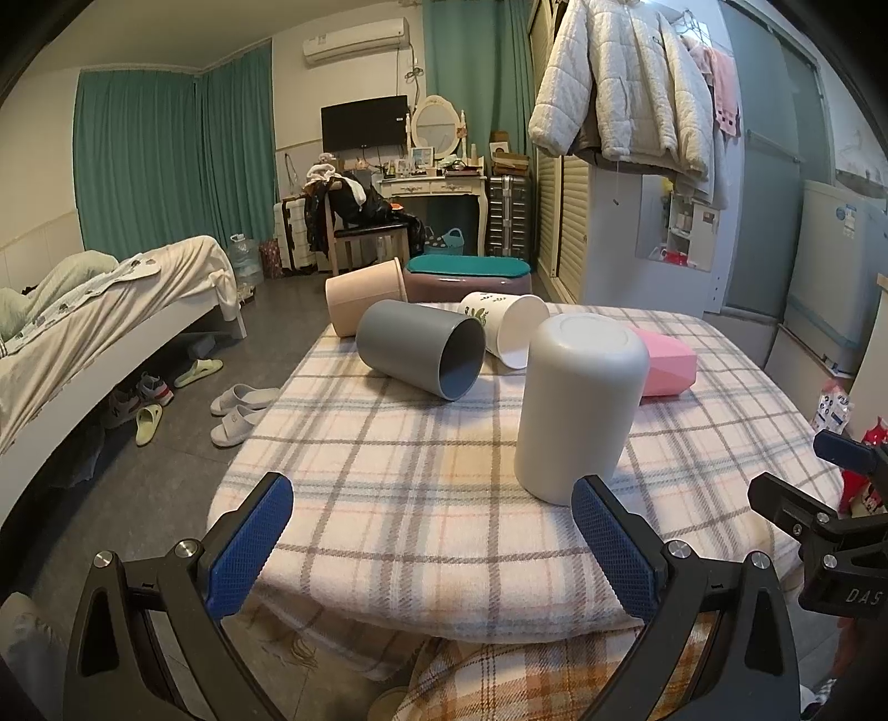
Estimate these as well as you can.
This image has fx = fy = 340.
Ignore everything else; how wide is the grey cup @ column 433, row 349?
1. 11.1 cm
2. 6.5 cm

2

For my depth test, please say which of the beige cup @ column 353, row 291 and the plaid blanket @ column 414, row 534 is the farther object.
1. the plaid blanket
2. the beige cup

2

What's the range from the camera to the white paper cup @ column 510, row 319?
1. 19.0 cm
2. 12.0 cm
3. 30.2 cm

3

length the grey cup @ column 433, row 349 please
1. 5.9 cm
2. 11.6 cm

2

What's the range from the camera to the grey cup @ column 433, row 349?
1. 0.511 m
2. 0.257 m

2

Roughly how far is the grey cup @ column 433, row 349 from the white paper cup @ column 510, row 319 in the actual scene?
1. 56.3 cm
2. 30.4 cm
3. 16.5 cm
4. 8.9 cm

4

